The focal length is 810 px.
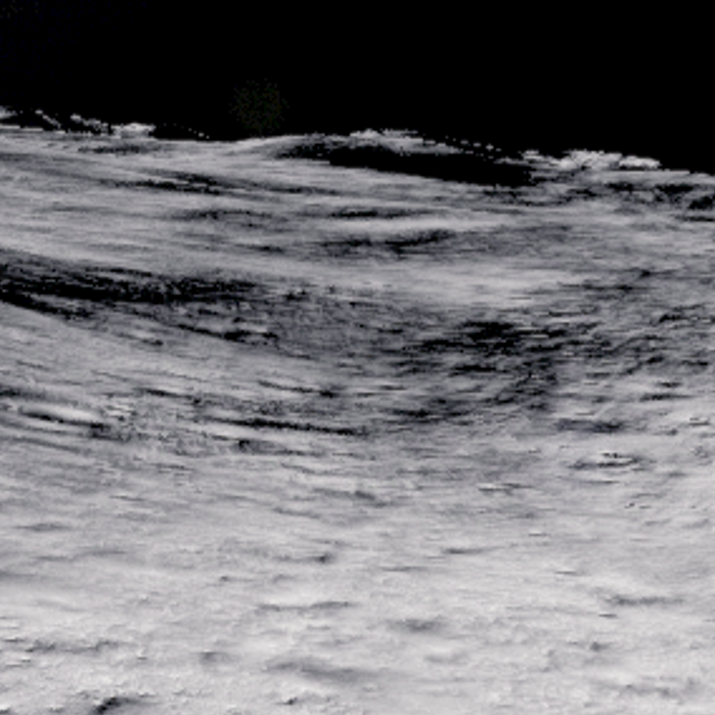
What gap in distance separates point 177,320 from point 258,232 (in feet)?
110

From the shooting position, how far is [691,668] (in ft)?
32.9

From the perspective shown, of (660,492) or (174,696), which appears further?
(660,492)

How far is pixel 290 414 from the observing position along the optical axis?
23.0m

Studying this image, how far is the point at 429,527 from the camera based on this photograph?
15400 millimetres

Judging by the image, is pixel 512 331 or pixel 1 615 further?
pixel 512 331

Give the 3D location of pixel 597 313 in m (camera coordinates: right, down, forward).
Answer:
(13.97, -2.70, 45.97)

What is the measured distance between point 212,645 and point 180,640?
1.08 ft

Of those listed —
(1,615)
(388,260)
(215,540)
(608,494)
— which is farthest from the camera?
(388,260)

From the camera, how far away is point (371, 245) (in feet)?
214

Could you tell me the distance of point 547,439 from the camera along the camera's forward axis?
24.5m

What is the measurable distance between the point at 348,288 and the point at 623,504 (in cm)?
2764

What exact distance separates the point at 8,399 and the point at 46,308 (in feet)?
36.4

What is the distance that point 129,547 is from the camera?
1125cm

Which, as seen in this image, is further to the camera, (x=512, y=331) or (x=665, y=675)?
(x=512, y=331)

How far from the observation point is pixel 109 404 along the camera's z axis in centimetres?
1989

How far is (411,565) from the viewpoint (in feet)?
41.9

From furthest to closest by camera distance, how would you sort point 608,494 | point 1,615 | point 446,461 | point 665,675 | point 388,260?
point 388,260, point 446,461, point 608,494, point 665,675, point 1,615

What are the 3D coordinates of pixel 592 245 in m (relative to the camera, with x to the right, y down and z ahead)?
(22.34, -10.79, 74.37)

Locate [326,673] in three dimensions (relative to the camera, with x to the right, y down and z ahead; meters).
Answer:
(-0.28, 3.04, 8.40)

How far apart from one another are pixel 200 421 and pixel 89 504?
7586 millimetres

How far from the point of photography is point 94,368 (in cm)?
2280

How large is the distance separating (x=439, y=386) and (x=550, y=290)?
86.0 ft
